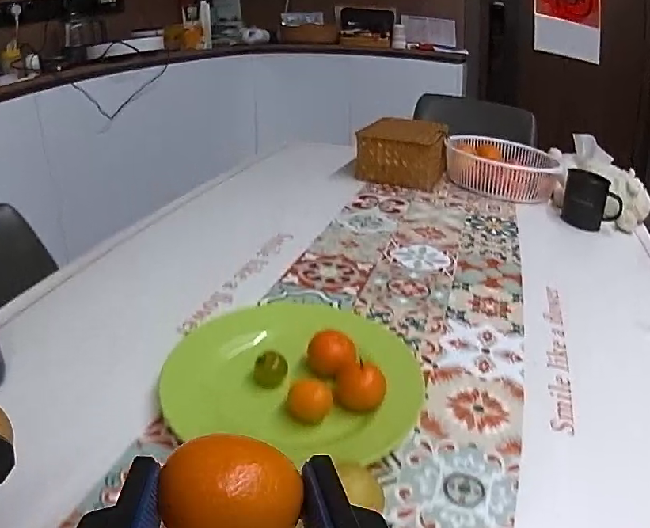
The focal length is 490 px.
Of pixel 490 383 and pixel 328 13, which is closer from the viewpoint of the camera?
pixel 490 383

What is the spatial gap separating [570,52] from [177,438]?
237.9 cm

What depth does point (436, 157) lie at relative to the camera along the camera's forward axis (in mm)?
940

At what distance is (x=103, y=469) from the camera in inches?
12.31

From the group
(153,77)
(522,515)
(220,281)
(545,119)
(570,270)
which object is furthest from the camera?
(545,119)

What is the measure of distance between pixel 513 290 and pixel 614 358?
161 millimetres

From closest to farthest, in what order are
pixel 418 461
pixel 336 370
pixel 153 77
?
pixel 418 461 → pixel 336 370 → pixel 153 77

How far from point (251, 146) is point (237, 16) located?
0.75m

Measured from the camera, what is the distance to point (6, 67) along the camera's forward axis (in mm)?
1199

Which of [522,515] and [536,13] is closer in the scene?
[522,515]

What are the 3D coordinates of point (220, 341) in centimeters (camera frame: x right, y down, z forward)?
(-9.6, 7.2, 44.1)

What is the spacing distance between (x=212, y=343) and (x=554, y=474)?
32.1cm

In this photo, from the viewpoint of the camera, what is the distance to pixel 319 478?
10.6 centimetres

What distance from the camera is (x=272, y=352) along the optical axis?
403 millimetres

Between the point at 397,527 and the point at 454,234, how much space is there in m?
0.52

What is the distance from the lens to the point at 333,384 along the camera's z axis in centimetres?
40.8

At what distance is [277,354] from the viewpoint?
1.319 ft

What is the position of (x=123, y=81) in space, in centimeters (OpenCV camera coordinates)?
(-56.7, -56.1, 129.4)

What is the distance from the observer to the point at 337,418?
1.220 feet

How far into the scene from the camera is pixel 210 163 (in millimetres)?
1801

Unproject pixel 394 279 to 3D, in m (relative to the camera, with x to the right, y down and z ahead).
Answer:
(0.086, 0.018, 0.597)

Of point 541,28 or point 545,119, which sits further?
point 545,119

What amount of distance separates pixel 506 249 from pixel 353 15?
1.72 metres
